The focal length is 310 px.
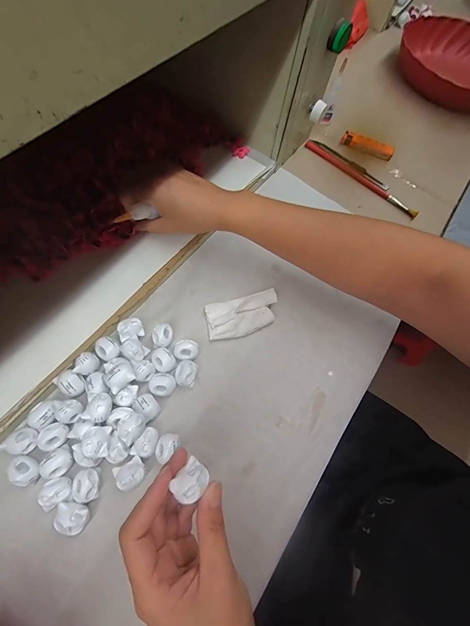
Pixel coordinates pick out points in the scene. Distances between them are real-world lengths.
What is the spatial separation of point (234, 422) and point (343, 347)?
0.147m

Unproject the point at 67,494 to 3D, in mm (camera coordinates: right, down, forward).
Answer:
(-138, 150, 253)

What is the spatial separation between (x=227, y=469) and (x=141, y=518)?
11.6cm

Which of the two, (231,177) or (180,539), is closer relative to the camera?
(180,539)

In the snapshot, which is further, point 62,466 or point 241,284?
point 241,284

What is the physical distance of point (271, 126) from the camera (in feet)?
1.291

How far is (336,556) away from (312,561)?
2.4 cm

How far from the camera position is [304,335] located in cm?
34.8

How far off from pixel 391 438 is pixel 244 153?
42.8cm

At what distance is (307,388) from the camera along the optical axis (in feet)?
1.053

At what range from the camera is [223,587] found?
0.180 metres

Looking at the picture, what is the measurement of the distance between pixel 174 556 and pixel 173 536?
0.012 metres

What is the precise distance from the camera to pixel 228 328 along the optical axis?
336 mm

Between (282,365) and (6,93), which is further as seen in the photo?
(282,365)

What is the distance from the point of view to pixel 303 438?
11.94 inches

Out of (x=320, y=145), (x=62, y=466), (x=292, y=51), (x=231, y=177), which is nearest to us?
(x=62, y=466)

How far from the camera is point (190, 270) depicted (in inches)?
14.60

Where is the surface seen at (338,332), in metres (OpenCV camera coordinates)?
(0.119, 0.023, 0.355)

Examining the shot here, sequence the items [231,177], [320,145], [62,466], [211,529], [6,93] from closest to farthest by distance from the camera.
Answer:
[6,93] → [211,529] → [62,466] → [231,177] → [320,145]

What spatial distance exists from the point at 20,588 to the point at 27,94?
33.4 cm

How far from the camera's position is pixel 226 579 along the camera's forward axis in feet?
0.601

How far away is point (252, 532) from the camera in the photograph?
0.863 ft

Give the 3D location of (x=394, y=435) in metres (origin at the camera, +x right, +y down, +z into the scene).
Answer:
(0.210, 0.161, 0.405)
